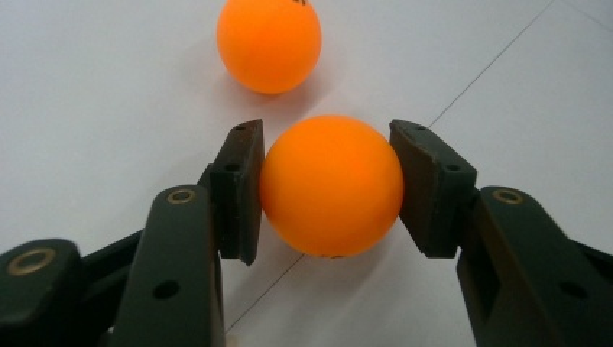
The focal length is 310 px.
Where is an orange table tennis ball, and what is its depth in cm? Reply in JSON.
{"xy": [269, 32], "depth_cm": 10.6}
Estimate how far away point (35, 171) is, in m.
0.117
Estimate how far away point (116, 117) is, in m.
0.127
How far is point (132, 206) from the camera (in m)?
0.115
